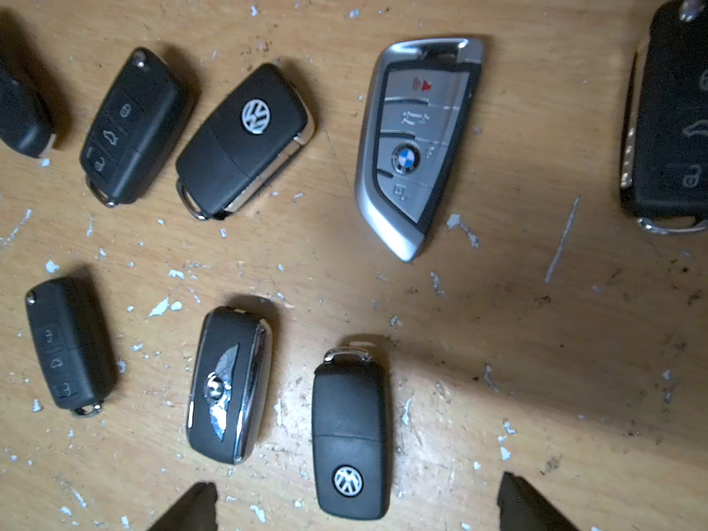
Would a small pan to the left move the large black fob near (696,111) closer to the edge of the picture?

Yes.

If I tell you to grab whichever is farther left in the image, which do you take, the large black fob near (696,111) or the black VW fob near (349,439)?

The black VW fob.

